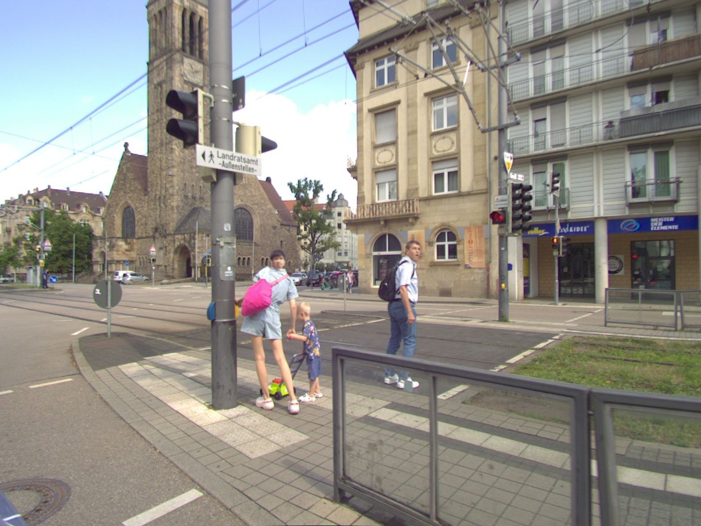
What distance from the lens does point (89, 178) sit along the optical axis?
22.8m

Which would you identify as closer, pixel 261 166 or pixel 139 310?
pixel 261 166

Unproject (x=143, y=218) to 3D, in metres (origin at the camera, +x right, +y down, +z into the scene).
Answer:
(-31.89, -6.58, 65.30)

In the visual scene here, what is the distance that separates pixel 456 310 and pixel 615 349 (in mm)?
8704

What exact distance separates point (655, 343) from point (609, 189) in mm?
14145

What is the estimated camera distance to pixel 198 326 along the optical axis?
1123cm

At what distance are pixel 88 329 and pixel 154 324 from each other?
165cm

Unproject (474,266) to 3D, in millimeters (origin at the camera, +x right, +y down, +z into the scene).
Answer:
(6624, 194, 23981)

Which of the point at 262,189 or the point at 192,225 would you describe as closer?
the point at 192,225

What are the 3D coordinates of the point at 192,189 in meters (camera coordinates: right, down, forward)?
(-23.55, -10.72, 63.74)

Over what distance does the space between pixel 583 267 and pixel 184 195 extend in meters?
51.9

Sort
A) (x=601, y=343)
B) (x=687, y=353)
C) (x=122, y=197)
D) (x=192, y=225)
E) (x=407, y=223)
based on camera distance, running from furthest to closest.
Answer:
(x=122, y=197), (x=192, y=225), (x=407, y=223), (x=601, y=343), (x=687, y=353)

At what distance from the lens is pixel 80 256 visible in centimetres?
7316

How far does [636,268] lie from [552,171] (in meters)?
6.99

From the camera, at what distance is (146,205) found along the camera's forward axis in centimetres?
6486

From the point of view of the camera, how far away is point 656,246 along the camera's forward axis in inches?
1072

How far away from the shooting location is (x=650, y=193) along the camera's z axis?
19.9m

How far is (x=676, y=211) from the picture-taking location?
21.3 metres

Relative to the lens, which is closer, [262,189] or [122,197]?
[122,197]

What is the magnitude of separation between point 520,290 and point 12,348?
21.4 metres

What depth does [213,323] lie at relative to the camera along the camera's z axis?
1187cm

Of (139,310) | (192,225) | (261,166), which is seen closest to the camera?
(261,166)

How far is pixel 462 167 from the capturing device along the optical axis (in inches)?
961
